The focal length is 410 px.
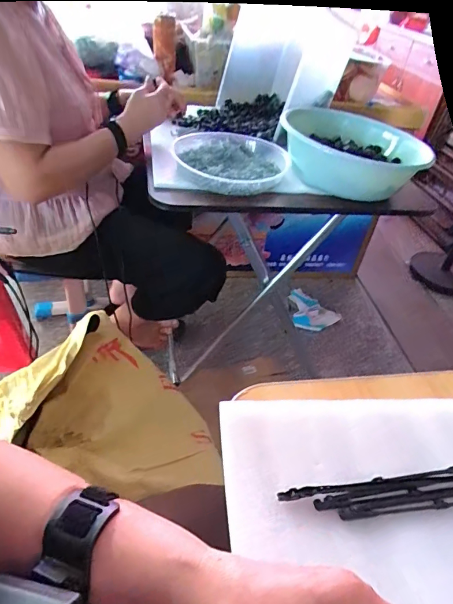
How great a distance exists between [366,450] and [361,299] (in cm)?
144.3

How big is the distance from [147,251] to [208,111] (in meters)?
0.424

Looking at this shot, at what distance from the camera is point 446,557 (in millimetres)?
302

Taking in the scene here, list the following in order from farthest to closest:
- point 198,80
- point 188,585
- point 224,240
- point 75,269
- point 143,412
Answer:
1. point 224,240
2. point 198,80
3. point 75,269
4. point 143,412
5. point 188,585

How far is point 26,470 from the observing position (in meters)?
0.282

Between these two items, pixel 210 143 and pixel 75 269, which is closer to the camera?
pixel 210 143

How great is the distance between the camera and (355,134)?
888mm

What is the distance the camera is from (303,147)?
78.0 centimetres

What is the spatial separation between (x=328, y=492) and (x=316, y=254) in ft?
4.838

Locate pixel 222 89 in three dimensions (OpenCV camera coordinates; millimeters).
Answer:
(-12, -573, 1105)

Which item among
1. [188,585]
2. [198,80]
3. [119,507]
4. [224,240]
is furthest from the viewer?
[224,240]

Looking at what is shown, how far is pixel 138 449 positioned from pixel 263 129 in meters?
0.767

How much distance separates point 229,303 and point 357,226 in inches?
23.65

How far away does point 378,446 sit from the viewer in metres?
0.350

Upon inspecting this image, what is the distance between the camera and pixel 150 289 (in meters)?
1.054

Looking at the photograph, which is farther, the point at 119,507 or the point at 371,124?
the point at 371,124

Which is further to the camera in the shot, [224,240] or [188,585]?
[224,240]

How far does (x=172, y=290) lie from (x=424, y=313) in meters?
1.115

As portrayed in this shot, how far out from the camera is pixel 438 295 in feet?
5.853

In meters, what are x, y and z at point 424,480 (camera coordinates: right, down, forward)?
(0.164, 0.148, 0.340)

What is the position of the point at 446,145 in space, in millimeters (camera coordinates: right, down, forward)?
(1198, -849, 2232)

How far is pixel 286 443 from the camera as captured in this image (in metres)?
0.345

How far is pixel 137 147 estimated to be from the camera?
1039 mm
